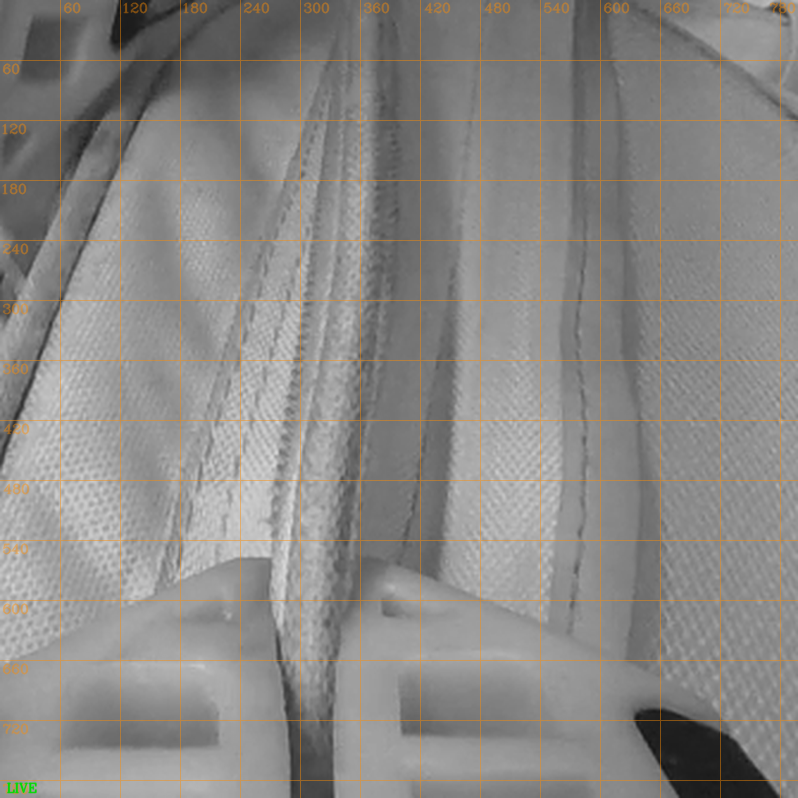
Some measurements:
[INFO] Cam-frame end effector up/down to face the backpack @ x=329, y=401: Up
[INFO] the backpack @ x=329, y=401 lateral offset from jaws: Right by 0.1 inches
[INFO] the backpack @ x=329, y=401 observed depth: 3.5 inches
